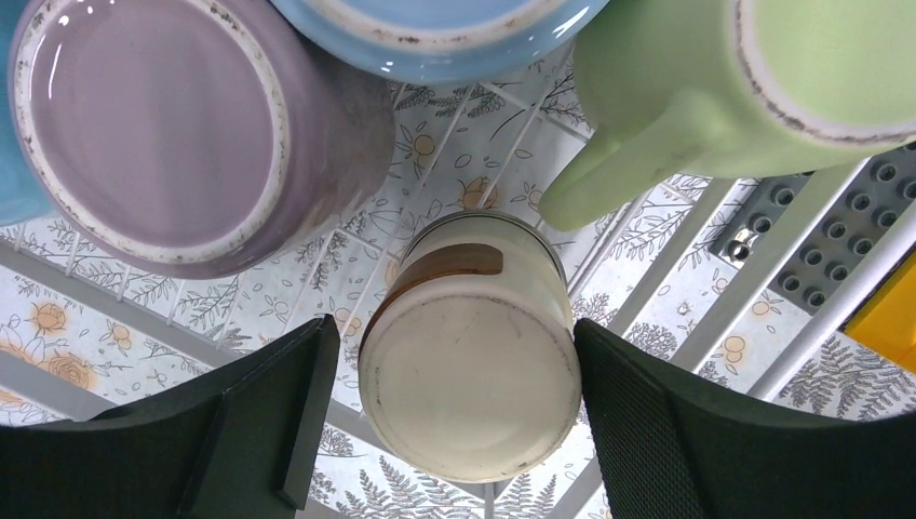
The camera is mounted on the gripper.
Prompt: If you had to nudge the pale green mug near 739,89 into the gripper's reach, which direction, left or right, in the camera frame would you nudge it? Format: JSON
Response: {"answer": "left"}

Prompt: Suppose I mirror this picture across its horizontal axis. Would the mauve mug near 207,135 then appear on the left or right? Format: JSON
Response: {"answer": "left"}

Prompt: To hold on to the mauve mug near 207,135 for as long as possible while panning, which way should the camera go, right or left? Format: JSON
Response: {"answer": "left"}

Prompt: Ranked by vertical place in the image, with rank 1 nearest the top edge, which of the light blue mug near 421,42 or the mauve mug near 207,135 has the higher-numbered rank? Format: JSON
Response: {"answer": "the mauve mug"}

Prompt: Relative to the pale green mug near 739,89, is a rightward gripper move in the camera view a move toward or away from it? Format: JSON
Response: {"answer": "toward"}

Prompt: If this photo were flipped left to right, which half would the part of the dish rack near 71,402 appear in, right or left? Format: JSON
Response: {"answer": "right"}

